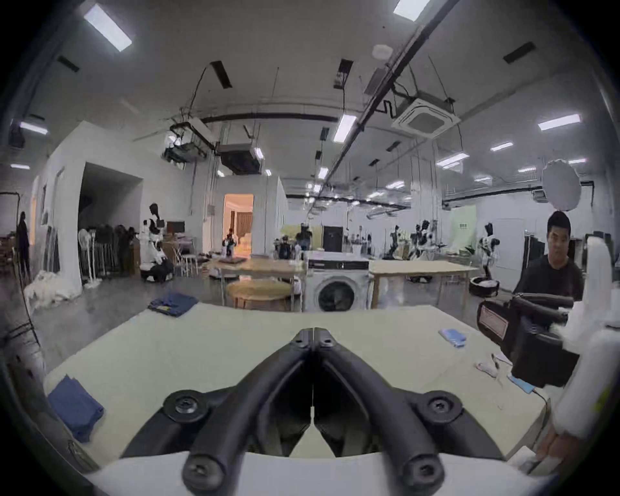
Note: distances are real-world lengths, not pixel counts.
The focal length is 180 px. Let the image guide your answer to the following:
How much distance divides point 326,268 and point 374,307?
67.0 centimetres

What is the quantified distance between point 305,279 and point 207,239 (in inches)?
212.23

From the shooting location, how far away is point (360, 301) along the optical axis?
1674 mm

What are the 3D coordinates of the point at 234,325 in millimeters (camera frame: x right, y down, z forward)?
(-398, 406, 861)

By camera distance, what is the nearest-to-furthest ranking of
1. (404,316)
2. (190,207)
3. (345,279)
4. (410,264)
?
1. (404,316)
2. (345,279)
3. (410,264)
4. (190,207)

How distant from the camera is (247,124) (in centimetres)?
578.5

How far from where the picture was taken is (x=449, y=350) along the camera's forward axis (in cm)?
60.9

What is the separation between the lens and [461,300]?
261.6 cm

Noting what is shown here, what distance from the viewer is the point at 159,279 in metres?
2.718

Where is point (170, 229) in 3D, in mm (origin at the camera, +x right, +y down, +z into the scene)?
(-3930, -551, 4204)

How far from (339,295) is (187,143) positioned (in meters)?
5.615

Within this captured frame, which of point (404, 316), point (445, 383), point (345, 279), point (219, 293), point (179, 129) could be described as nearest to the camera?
point (445, 383)

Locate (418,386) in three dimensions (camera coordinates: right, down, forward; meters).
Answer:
(0.376, 0.477, 0.447)

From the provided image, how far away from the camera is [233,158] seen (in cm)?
481.6

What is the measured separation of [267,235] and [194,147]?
3.800m

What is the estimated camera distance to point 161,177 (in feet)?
12.651

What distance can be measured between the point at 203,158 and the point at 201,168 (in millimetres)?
419

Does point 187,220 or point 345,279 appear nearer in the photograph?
point 345,279

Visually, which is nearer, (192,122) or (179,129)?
(192,122)

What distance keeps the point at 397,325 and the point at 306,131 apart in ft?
24.729

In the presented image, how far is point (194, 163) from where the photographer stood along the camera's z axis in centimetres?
509.3

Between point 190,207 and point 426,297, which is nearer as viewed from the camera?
point 426,297

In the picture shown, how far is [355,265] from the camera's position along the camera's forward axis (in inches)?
64.19
